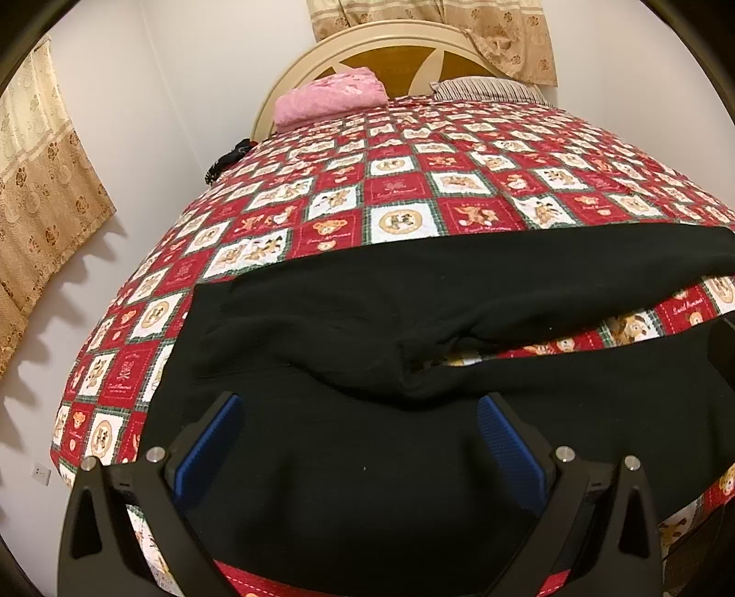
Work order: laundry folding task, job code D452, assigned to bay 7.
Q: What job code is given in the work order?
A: The job code is D452.
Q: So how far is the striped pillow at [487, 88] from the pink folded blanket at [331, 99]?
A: 79.5 cm
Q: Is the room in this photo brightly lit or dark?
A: Brightly lit
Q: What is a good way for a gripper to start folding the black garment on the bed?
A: Pinch an edge and lift gently
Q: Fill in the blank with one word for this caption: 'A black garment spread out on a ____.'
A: Bed
